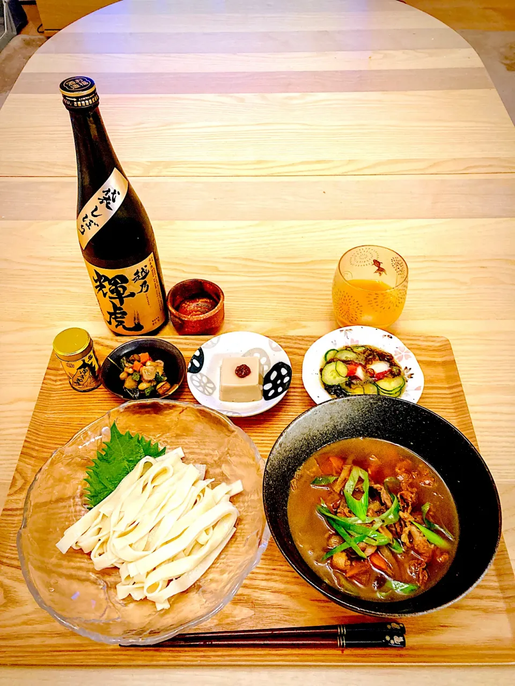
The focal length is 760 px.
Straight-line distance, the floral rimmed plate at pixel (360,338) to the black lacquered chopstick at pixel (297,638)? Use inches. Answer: 12.0 inches
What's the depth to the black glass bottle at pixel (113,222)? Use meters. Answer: 0.736 meters
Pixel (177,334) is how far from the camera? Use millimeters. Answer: 818 millimeters
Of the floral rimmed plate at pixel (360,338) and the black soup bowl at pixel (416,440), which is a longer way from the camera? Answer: the floral rimmed plate
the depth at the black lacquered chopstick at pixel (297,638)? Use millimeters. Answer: 596 millimeters
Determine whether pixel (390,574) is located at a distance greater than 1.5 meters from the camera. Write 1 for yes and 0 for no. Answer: 0
